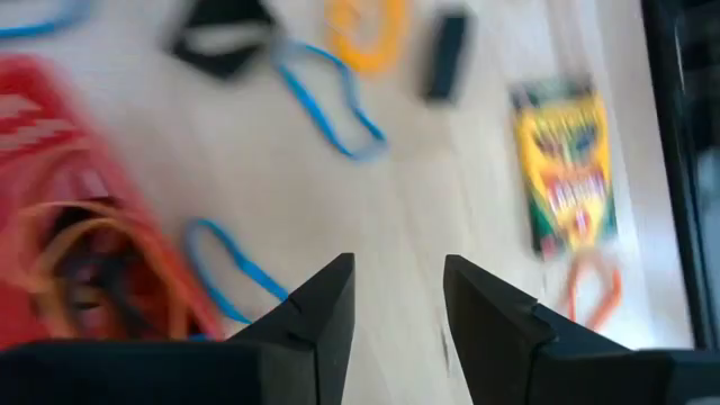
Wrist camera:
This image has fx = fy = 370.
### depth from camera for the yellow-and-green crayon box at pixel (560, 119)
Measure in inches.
9.4

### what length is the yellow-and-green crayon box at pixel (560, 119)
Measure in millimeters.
118

